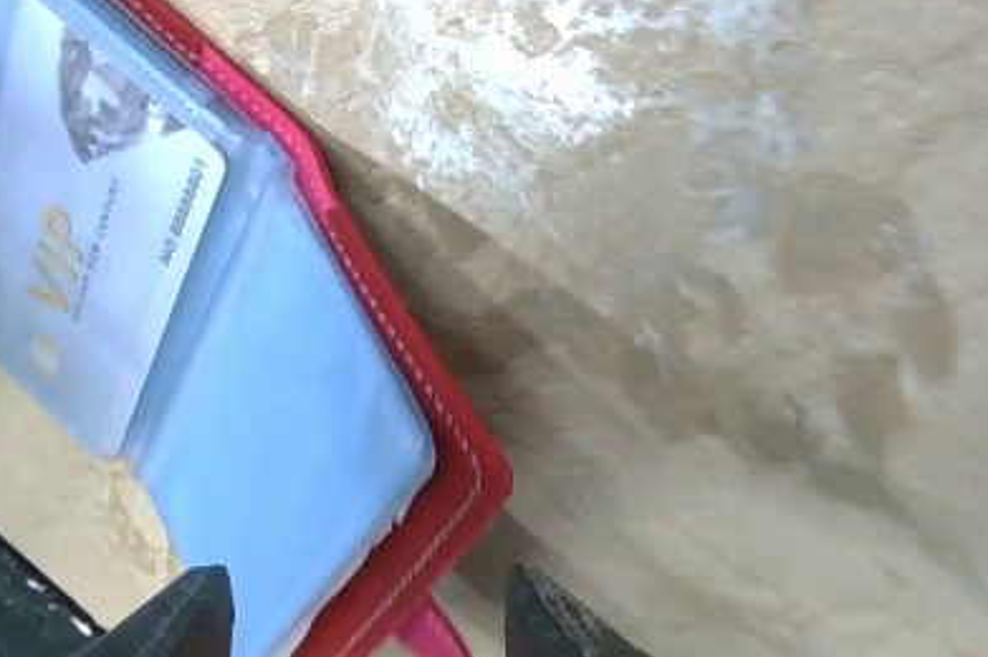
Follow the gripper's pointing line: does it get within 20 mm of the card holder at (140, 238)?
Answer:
nope
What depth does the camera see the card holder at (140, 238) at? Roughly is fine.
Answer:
194 mm
